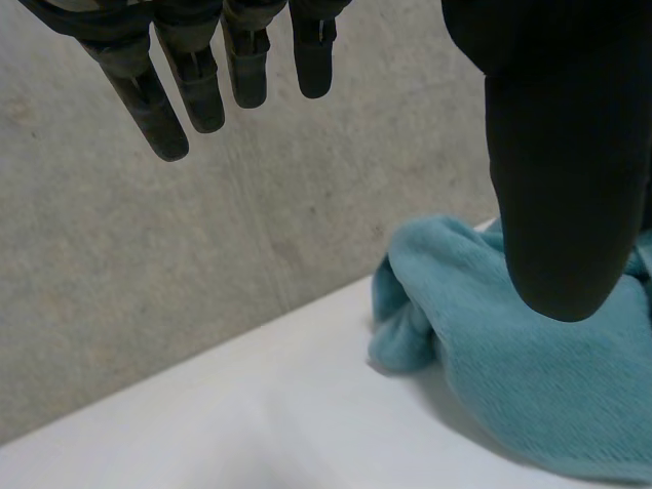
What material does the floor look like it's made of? It looks like concrete.
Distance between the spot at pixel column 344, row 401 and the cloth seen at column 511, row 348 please 18.5 centimeters
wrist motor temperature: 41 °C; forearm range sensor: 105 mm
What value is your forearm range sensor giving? It reads 105 mm.
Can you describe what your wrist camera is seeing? My black gripper fingers are above a white surface with a crumpled teal cloth on it, and a grey floor is visible beyond its edge.
